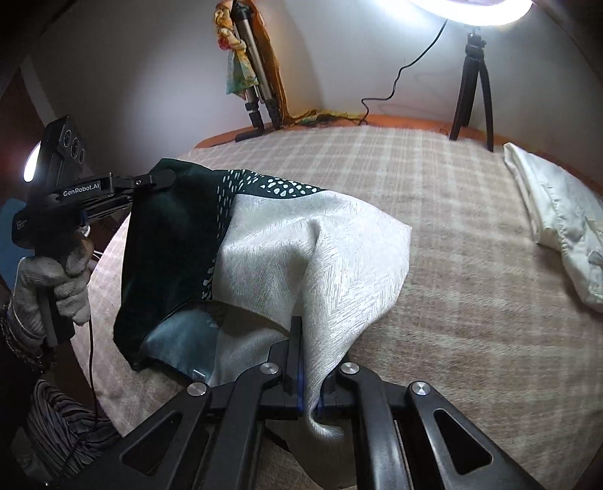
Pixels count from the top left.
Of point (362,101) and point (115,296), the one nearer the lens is point (115,296).
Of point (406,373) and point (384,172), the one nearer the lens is point (406,373).
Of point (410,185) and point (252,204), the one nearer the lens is point (252,204).
